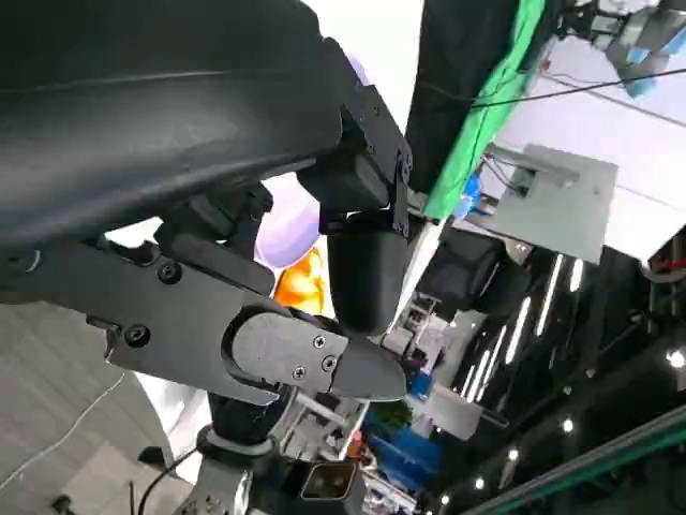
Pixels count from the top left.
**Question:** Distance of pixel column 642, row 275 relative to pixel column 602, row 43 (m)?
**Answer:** Estimated: 4.34 metres.

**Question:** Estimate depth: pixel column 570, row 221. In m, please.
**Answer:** Roughly 1.42 metres.

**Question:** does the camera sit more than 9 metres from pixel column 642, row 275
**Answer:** no

